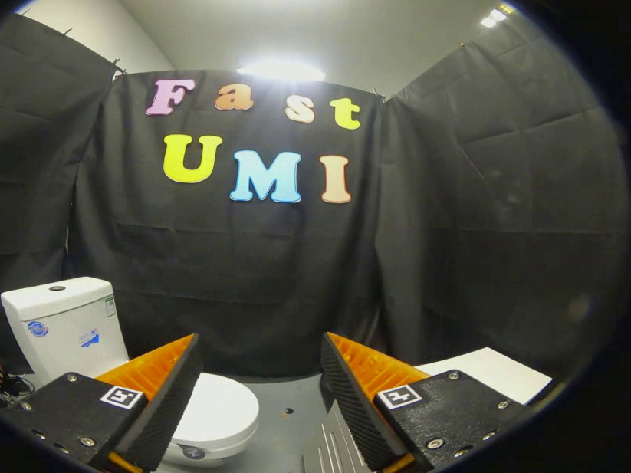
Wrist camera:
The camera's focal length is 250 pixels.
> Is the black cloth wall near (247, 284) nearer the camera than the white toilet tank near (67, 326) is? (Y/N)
N
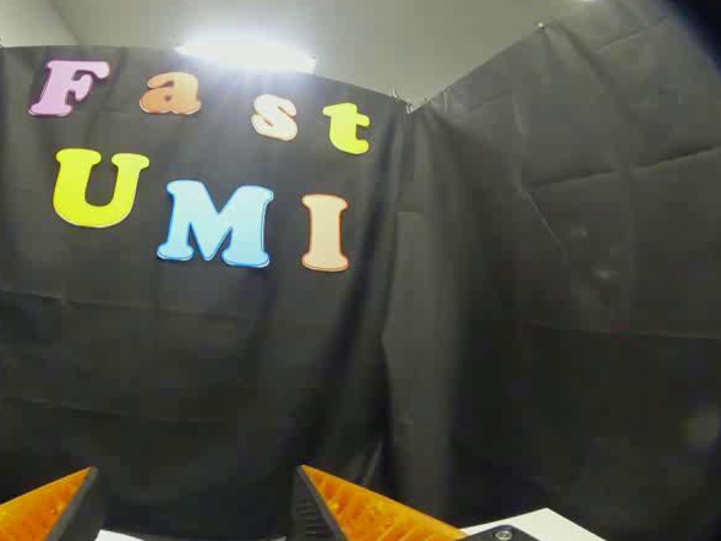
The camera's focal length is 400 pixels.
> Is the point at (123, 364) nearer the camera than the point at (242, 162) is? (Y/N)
Y
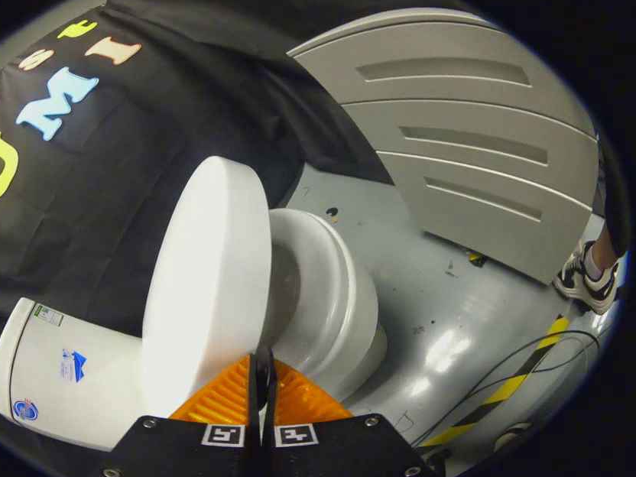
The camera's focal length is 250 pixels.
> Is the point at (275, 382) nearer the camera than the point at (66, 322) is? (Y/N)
Y
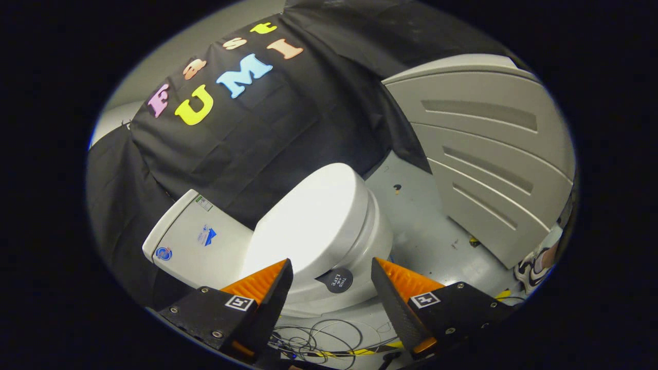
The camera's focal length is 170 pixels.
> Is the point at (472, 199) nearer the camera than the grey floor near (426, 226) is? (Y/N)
Y
